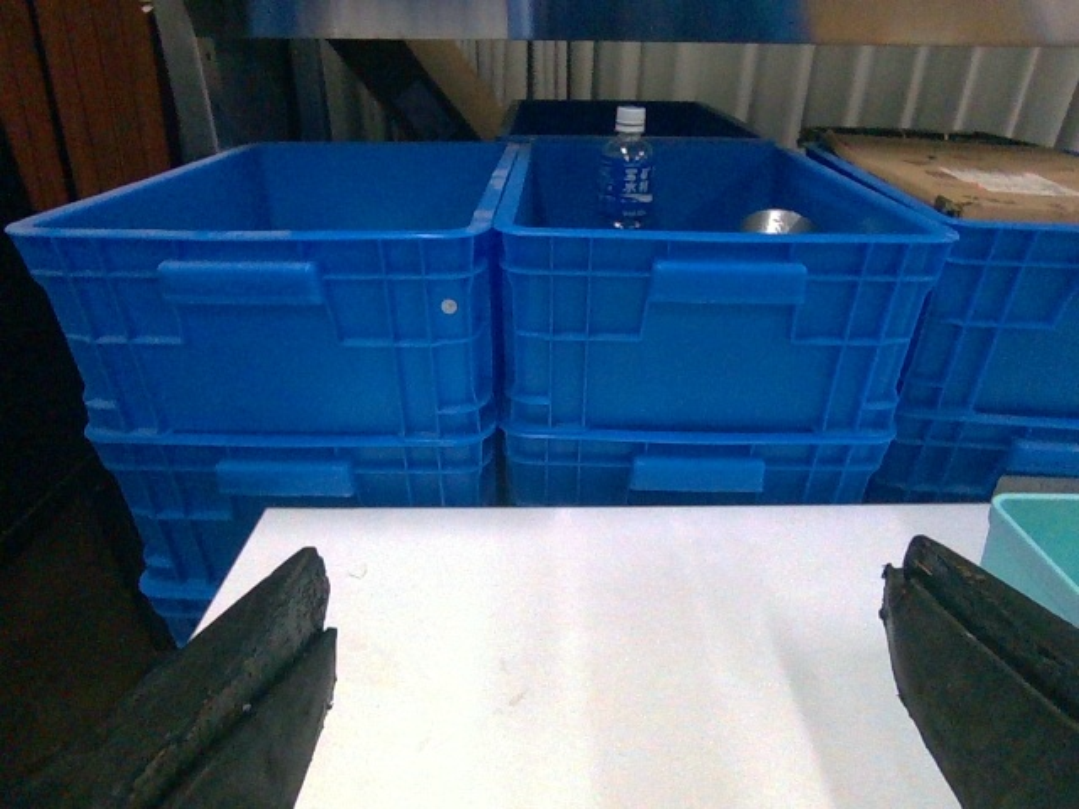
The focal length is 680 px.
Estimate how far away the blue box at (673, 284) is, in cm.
47.2
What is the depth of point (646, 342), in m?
0.49
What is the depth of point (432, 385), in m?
0.48
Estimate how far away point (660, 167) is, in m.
0.81
